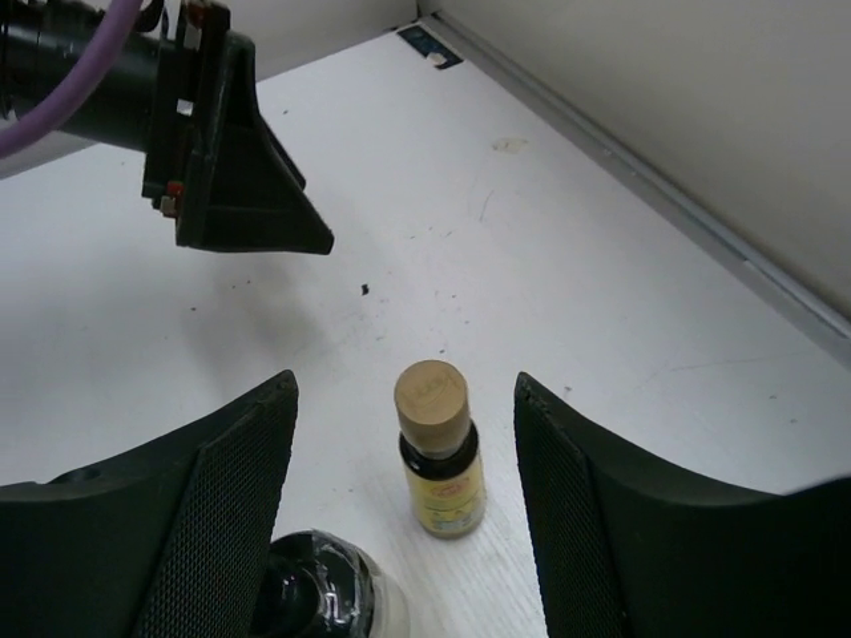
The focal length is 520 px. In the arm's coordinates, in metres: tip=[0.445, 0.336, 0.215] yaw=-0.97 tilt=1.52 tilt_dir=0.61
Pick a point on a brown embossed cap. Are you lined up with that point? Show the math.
Brown embossed cap: at (430, 395)
Where the gripper would land if it went straight down: (440, 550)
Offset right in the picture ≈ 0.004 m
Offset up in the picture ≈ 0.020 m
Picture right, in the arm's axes = (cos(yaw), sin(yaw)) = (cos(-0.97), sin(-0.97)) = (0.565, -0.825)
Picture up, in the arm's axes = (-sin(yaw), cos(yaw)) = (0.825, 0.565)
Move = offset right × picture right + offset up × picture up = 0.004 × (0.565, -0.825) + 0.020 × (0.825, 0.565) = (0.019, 0.008) m
New position = tip + move = (0.445, 0.336) + (0.019, 0.008) = (0.464, 0.344) m
Length of the move = √(0.019² + 0.008²) = 0.021 m
Lined up (within 0.02 m)? 0.021 ≥ 0.02, so no
